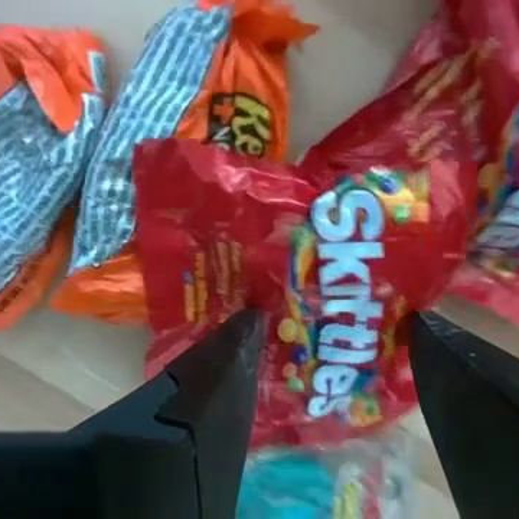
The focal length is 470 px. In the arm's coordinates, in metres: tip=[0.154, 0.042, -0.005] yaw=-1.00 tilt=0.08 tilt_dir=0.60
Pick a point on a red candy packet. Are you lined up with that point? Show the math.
Red candy packet: pixel (325, 245)
Going straight down, the gripper lands at: (347, 336)
Offset right in the picture ≈ -0.006 m
Offset up in the picture ≈ 0.024 m
Picture right, in the arm's axes = (cos(yaw), sin(yaw)) = (cos(-1.00), sin(-1.00)) = (0.540, -0.841)
Picture up, in the arm's axes = (-sin(yaw), cos(yaw)) = (0.841, 0.540)
Move = offset right * picture right + offset up * picture up = -0.006 * (0.540, -0.841) + 0.024 * (0.841, 0.540) = (0.017, 0.018) m
Goal = tip + move = (0.154, 0.042) + (0.017, 0.018) = (0.171, 0.060) m
Length of the move = sqrt(0.017^2 + 0.018^2) = 0.025 m
Lined up (within 0.02 m)? 0.025 >= 0.02, so no
